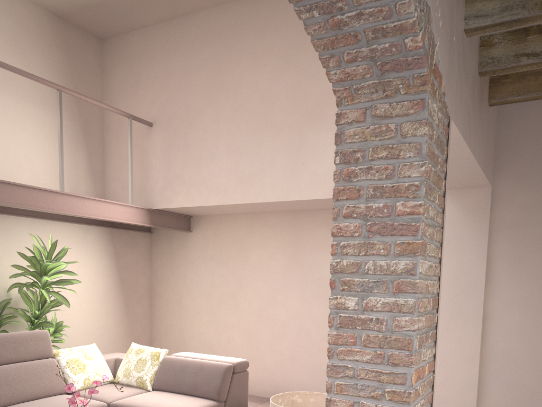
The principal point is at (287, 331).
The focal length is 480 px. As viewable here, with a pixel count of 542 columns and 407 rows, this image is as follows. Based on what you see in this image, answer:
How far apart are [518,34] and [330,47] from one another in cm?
156

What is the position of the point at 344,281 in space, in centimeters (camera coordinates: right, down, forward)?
(25, -22, 210)

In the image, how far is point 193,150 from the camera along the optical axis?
208 inches

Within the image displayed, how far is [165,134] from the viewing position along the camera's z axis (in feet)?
17.9

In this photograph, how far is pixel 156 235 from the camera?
258 inches

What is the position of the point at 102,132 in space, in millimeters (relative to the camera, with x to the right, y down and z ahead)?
(-2274, -2446, 5902)

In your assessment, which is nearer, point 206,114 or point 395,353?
point 395,353

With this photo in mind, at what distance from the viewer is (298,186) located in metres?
4.72

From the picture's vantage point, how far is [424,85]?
1.88 meters

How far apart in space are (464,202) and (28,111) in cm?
452

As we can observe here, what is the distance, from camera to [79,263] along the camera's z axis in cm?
564

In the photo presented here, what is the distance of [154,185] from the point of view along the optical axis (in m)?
5.60

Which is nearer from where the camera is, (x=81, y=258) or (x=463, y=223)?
(x=463, y=223)

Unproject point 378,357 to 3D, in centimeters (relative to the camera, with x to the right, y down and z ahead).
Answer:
(39, 11, 206)

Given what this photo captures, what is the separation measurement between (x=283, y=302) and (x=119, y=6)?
11.7ft

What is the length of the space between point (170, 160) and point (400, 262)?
4.25 metres

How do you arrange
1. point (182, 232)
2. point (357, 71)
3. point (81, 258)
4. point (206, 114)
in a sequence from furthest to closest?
point (182, 232) → point (81, 258) → point (206, 114) → point (357, 71)

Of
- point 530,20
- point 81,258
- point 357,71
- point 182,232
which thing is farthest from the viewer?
point 182,232

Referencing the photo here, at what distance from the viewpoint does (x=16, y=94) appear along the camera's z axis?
4.94m

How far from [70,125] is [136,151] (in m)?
0.76

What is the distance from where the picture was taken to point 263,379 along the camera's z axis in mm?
5924

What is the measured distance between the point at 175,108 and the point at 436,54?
4.13m

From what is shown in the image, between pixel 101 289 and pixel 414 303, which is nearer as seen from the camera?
pixel 414 303
